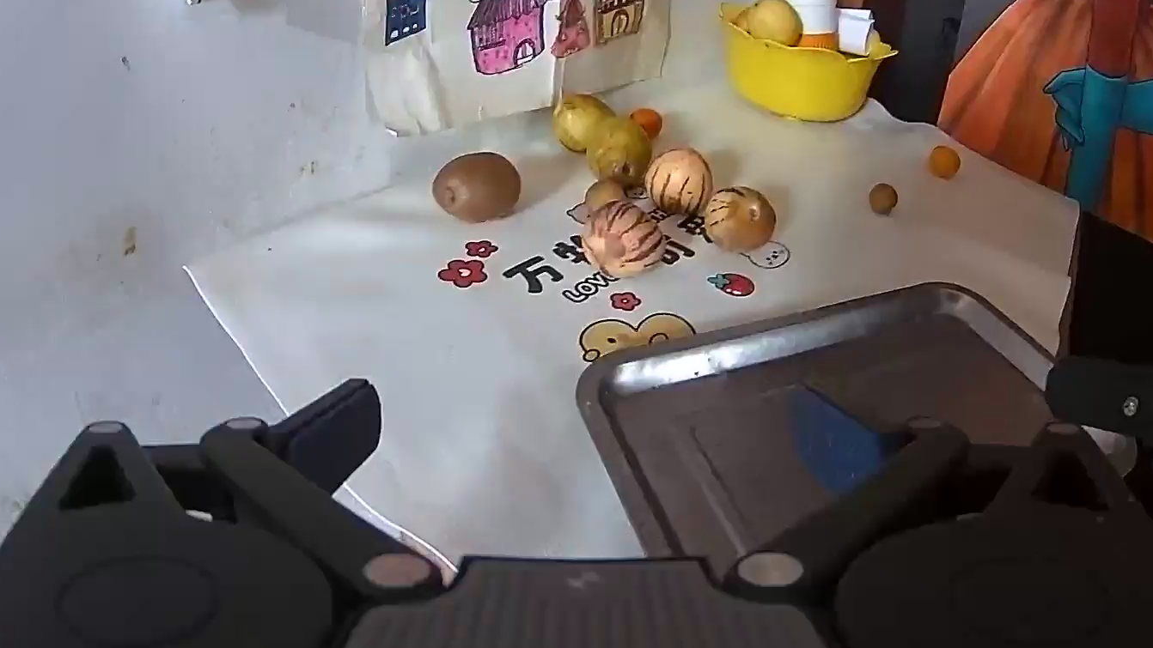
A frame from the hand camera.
- If a banner gradually covered the image from the bottom up, which of the brown kiwi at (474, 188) or the pale yellow fruit at (771, 17) would be hidden first?
= the brown kiwi
- Dragging the mouse pointer from the pale yellow fruit at (771, 17) to the brown kiwi in this image, which way would it move, right or left?
= left
- Assuming the lens faces south, is the pale yellow fruit at (771, 17) east or west of the brown kiwi?
= west
- Suppose another picture is butted against this photo's left edge. Is the yellow bowl at (803, 83) nearer that shared border than the opposite edge?
= no
